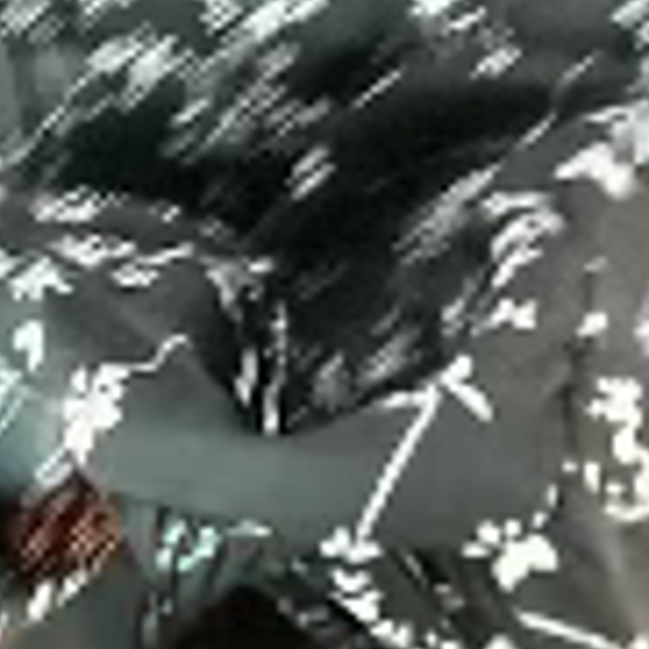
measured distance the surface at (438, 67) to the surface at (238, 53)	0.04 m
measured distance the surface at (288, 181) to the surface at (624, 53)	0.07 m
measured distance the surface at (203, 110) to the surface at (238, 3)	0.02 m
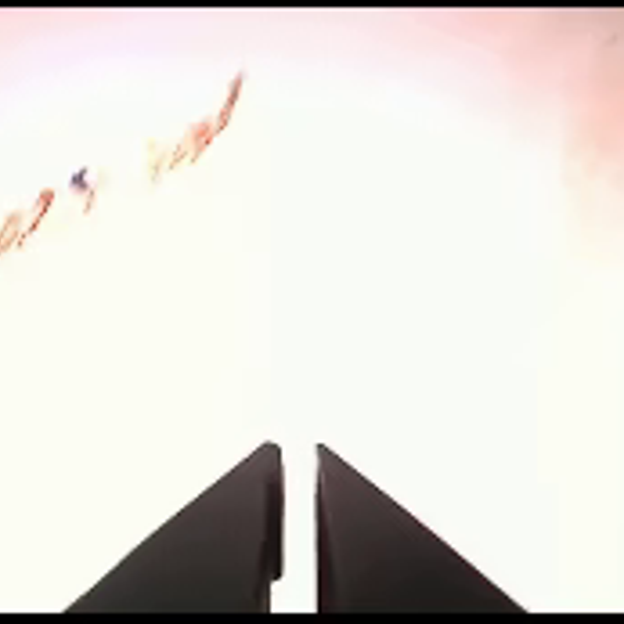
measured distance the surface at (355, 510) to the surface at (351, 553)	0.02 m
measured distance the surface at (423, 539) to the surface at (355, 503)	0.02 m
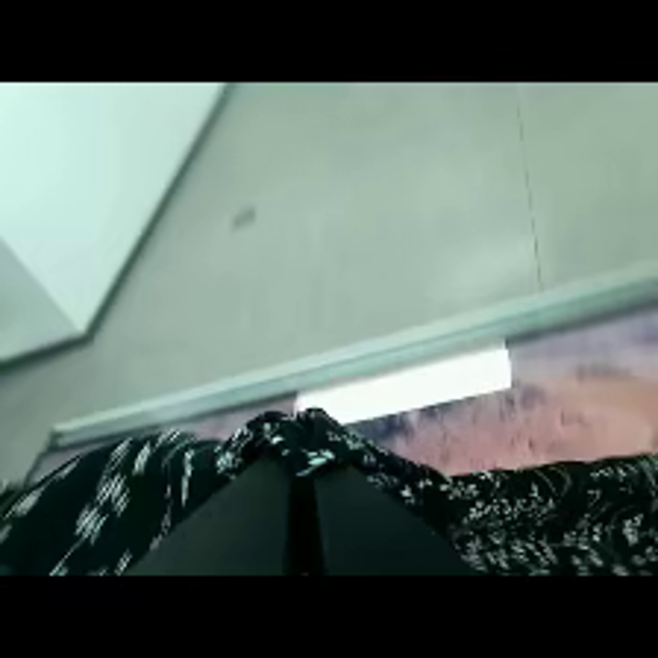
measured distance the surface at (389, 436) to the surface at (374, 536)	0.82 m
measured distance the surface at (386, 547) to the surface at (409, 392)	0.88 m
